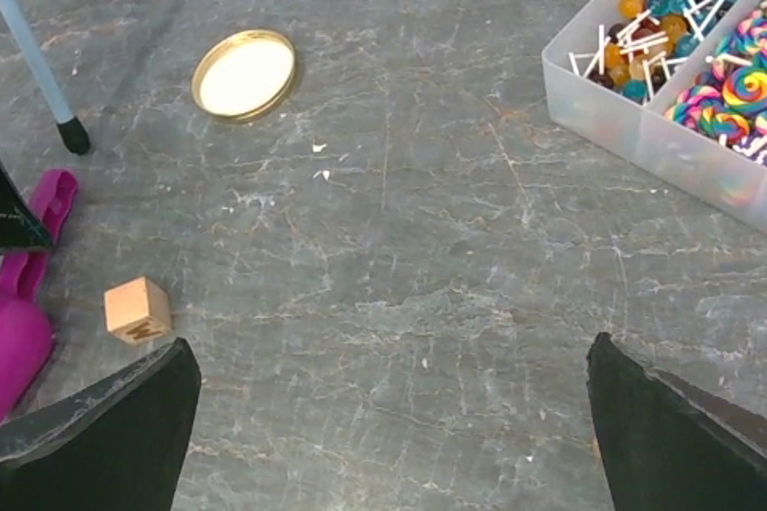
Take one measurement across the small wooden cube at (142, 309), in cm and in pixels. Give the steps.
Real span ≈ 4.0 cm
Edge pixels: (106, 321), (169, 301)
Span in the image = √((169 − 106)² + (321 − 301)²) = 66 px
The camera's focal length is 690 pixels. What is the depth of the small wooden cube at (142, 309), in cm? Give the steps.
Depth = focal length × real span / span in the image = 690 × 4.0 / 66 = 41.8 cm
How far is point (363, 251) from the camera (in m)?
0.446
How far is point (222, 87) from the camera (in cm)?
54.1
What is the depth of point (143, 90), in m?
0.569
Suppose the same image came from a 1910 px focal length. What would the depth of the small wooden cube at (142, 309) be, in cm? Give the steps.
Depth = focal length × real span / span in the image = 1910 × 4.0 / 66 = 115.8 cm
